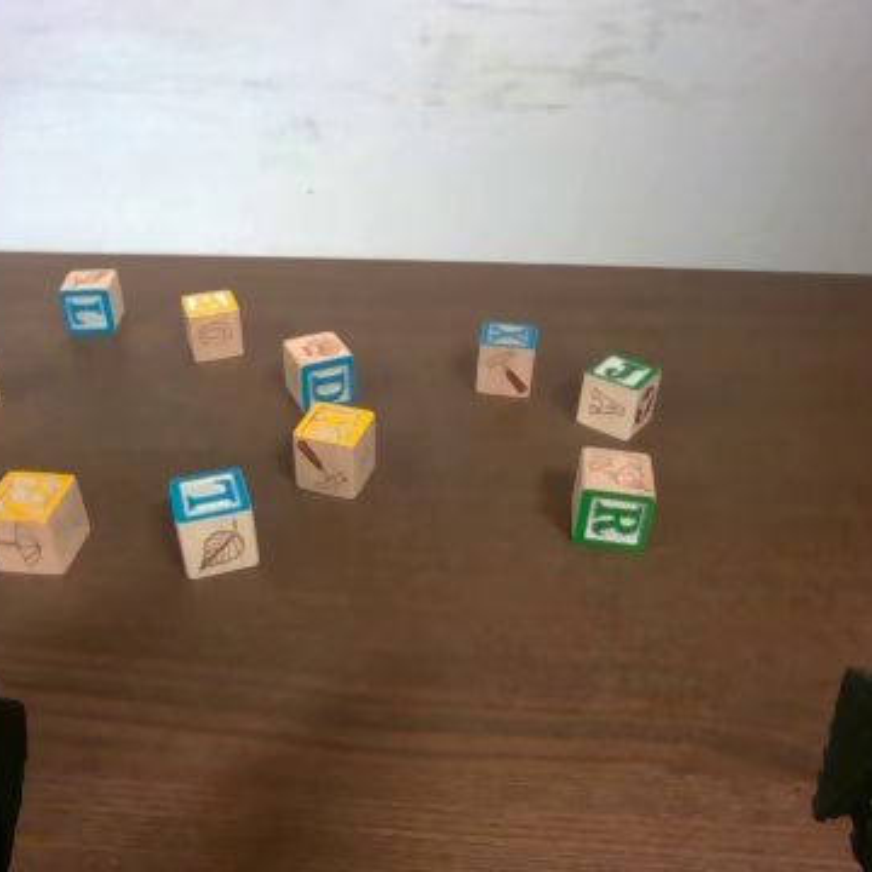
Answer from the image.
Prompt: Estimate the blue-faced cube located at (211, 505)'s real width, not how big it looks in the image.
a) 0.029 m b) 0.003 m c) 0.014 m d) 0.006 m
Response: a)

Prompt: How long does the blue-faced cube located at (211, 505) measure from end to end?
a) 0.041 m b) 0.073 m
Response: a)

